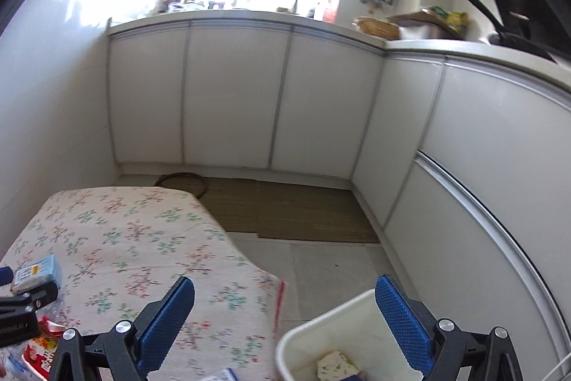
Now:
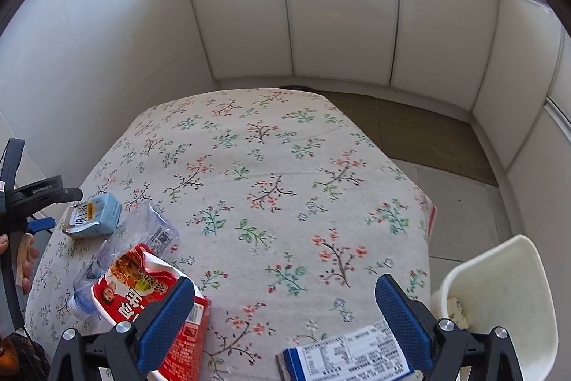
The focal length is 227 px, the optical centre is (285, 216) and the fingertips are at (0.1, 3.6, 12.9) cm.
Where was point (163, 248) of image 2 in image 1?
[70, 323]
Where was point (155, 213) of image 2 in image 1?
[63, 294]
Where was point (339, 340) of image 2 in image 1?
out of view
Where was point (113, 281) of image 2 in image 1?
[33, 345]
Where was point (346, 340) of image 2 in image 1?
out of view
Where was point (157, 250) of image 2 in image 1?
[65, 323]
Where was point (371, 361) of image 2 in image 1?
out of view
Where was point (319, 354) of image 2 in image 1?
out of view
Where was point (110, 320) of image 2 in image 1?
[40, 376]
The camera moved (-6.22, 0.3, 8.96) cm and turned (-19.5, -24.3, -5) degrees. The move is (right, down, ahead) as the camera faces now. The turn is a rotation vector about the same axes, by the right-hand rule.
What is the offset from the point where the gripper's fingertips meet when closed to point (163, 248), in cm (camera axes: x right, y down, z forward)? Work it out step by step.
Match in image 1: (70, 323)
Lens distortion: too large to triangulate
Estimated depth ~ 20.9 cm
Right of the camera ~ -12.8 cm
Down from the camera ~ 3.4 cm
From the fingertips = (right, down, depth) - fingertips = (-12.8, 3.4, 20.9) - (0.1, 3.6, 12.9) = (-12.9, -0.2, 8.0) cm
Between the fingers? no
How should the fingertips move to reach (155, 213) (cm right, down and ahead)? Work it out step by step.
Match in image 1: (63, 294)
Lens distortion: too large to triangulate
Estimated depth ~ 21.5 cm
Right of the camera ~ -14.1 cm
Down from the camera ~ -0.2 cm
From the fingertips = (right, down, depth) - fingertips = (-14.1, -0.2, 21.5) - (0.1, 3.6, 12.9) = (-14.2, -3.8, 8.6) cm
Between the fingers? no
